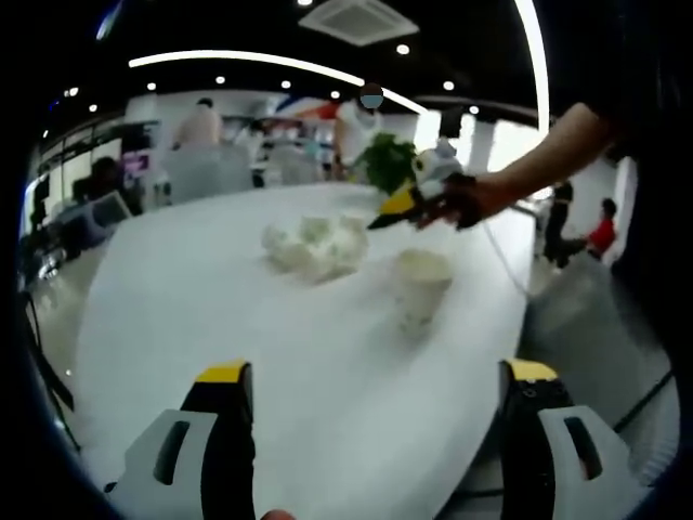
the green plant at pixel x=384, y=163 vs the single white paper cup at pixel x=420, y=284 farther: green plant
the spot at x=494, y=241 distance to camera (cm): 71.7
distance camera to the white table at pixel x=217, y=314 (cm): 25.8
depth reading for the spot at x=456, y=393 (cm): 20.4
